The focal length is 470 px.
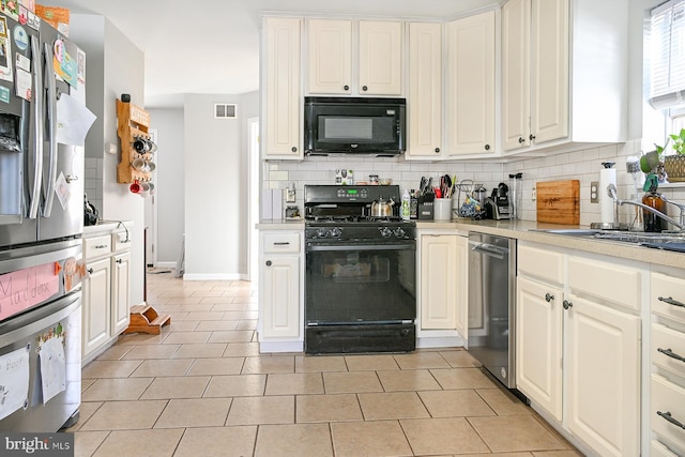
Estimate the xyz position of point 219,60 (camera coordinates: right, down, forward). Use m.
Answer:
(-1.26, -1.73, 4.87)

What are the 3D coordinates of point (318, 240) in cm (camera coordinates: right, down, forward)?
(-16, 8, 311)

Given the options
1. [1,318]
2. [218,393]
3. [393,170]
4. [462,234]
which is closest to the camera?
[1,318]

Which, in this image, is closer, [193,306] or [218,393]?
[218,393]

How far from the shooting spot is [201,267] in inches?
254

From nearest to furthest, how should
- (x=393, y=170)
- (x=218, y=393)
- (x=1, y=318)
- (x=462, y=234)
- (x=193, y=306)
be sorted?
(x=1, y=318)
(x=218, y=393)
(x=462, y=234)
(x=393, y=170)
(x=193, y=306)

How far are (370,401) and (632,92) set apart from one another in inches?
82.6

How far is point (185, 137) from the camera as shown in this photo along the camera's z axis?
6352 millimetres

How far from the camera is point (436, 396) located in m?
2.49

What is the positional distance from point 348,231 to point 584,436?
1.79 meters

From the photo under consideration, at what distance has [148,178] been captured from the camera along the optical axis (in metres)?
4.32

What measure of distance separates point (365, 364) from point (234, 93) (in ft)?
15.0

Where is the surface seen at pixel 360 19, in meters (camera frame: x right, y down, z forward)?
(0.13, -1.53, 3.48)

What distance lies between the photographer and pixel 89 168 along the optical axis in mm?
3623

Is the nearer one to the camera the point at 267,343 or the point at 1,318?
the point at 1,318

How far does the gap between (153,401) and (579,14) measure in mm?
2969

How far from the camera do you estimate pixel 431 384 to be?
266cm

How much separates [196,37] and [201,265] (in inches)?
126

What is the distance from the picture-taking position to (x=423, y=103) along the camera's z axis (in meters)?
3.55

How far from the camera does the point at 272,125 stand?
345cm

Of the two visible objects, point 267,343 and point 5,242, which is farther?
point 267,343

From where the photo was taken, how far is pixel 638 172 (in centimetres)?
231

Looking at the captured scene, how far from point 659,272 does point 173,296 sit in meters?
4.79
